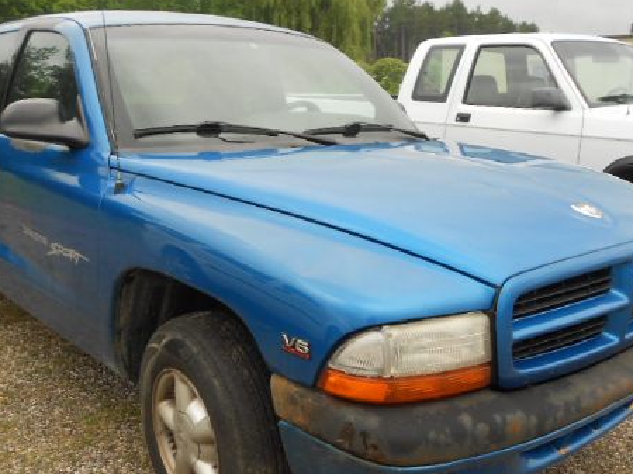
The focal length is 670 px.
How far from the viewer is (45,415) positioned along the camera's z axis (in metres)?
3.06

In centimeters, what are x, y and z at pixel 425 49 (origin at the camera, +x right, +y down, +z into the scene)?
(103, -176, 640)

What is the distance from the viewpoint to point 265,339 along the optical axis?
1.78 meters

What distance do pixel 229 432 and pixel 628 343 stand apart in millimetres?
1283

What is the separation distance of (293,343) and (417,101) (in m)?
4.88

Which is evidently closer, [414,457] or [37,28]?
[414,457]

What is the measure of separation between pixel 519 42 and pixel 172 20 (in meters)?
3.48

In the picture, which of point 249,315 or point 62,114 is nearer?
point 249,315

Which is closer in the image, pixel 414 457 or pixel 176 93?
pixel 414 457

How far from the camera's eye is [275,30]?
3.55 meters

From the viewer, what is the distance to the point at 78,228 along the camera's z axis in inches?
101

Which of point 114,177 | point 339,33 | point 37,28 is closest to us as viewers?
point 114,177

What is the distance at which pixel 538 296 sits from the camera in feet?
5.90

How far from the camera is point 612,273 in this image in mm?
2030

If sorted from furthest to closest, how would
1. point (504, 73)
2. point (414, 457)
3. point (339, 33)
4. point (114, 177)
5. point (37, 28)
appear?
point (339, 33) > point (504, 73) > point (37, 28) > point (114, 177) > point (414, 457)

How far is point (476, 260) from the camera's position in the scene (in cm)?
175

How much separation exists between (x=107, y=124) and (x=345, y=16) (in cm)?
3926

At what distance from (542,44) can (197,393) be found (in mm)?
4571

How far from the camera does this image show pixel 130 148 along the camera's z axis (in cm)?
253

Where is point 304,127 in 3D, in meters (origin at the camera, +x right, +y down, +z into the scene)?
(-0.05, -0.48, 2.93)

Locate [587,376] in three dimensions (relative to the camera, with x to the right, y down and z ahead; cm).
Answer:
(78, 40, 191)

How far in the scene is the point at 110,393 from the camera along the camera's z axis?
3.29 metres

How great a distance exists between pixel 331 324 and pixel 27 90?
2469mm
